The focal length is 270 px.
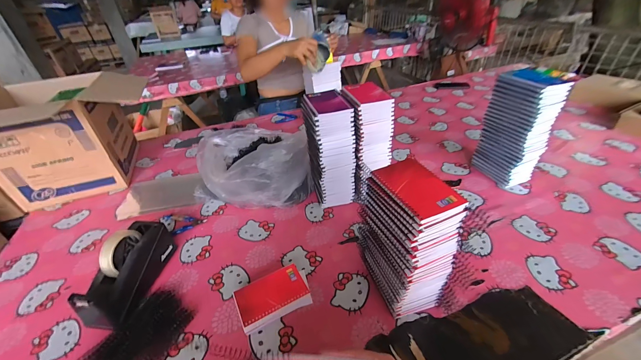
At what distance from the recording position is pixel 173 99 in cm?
211.7

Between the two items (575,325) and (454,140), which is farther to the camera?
(454,140)

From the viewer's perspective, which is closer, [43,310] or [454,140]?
[43,310]

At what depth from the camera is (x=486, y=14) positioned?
1.938 m

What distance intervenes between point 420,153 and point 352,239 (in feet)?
1.606

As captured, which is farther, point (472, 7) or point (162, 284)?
point (472, 7)

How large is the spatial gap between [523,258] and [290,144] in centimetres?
59.9

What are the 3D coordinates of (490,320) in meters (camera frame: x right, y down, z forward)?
(0.315, 0.261, 0.506)

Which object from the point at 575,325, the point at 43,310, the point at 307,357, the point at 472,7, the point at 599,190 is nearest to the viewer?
the point at 307,357

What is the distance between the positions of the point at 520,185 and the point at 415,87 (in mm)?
898

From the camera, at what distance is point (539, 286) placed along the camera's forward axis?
0.548 metres

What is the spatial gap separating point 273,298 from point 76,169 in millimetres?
780

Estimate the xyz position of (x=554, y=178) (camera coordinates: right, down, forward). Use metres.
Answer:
(0.690, -0.005, 0.808)

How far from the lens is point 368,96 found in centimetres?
65.6

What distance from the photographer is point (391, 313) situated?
20.36 inches

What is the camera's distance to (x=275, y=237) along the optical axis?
2.288 ft

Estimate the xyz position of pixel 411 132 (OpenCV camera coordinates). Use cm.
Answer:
(37.1, -19.3, 111.6)

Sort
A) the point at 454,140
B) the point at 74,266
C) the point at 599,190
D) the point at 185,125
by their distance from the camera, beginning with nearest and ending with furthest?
1. the point at 74,266
2. the point at 599,190
3. the point at 454,140
4. the point at 185,125

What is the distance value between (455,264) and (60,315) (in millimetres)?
778

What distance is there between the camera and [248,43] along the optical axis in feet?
3.726

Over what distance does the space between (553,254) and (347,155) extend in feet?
1.671

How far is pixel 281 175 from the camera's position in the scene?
2.356ft

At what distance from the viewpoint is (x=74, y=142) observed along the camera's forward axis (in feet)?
2.631
